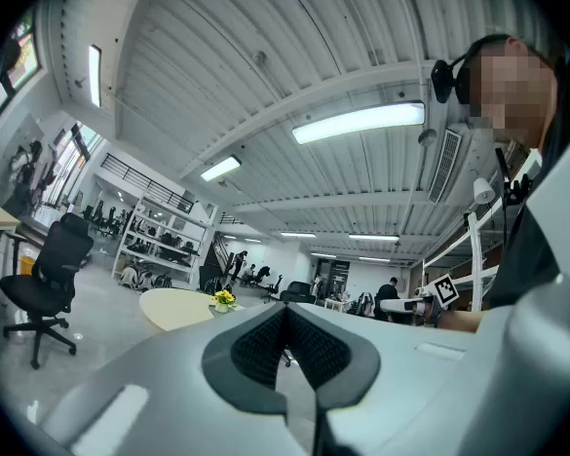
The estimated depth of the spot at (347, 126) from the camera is 1.107 metres.
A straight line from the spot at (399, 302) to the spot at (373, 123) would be 1.384 metres long.
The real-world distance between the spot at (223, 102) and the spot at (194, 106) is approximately 0.489 metres.
